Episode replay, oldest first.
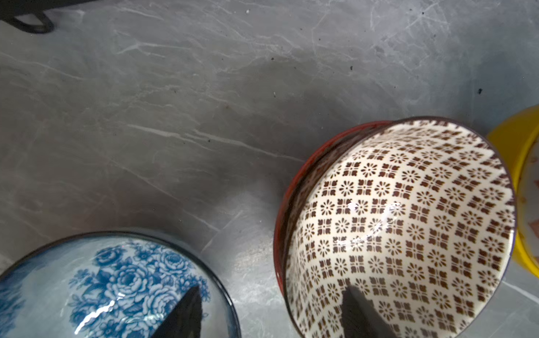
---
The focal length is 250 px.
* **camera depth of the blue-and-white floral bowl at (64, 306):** 15 cm
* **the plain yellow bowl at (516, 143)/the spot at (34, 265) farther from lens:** the plain yellow bowl at (516, 143)
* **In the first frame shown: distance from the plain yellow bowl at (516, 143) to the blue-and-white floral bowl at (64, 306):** 28 cm
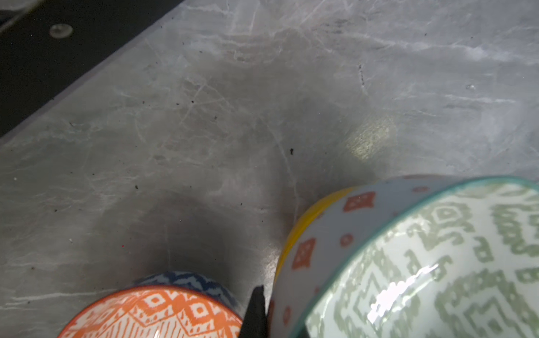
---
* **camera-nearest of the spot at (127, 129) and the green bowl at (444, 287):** the green bowl at (444, 287)
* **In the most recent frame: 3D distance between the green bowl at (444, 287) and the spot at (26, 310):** 27 cm
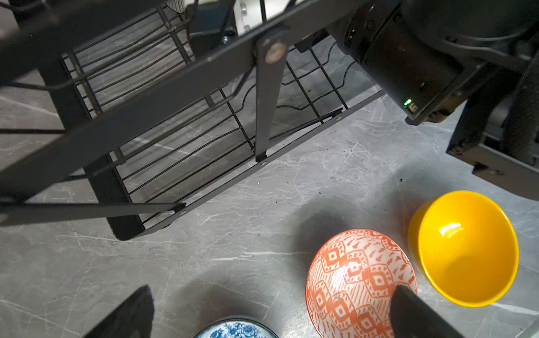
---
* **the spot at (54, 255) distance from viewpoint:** 30 cm
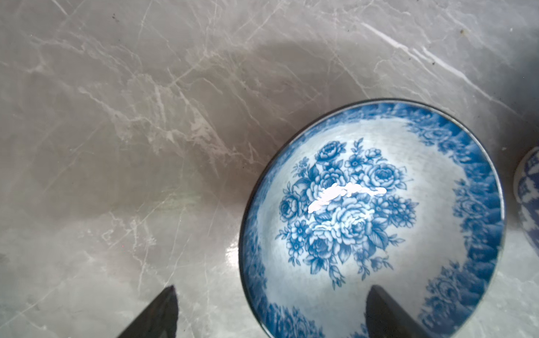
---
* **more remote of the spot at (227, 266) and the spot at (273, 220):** the spot at (227, 266)
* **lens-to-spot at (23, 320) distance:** 16 cm
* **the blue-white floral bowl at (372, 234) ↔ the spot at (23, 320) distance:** 22 cm
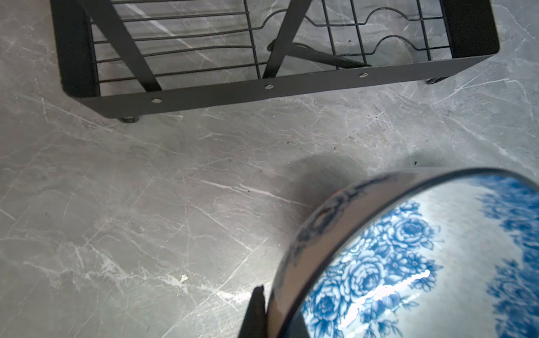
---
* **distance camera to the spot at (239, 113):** 27 cm
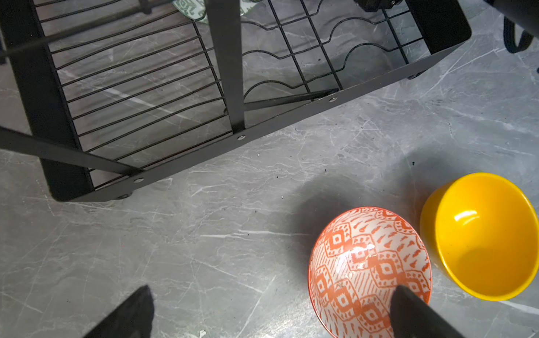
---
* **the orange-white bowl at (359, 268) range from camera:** 27 cm
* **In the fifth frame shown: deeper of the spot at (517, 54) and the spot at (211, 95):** the spot at (517, 54)
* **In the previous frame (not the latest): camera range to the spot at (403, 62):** 31 cm
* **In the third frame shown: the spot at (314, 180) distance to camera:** 32 cm
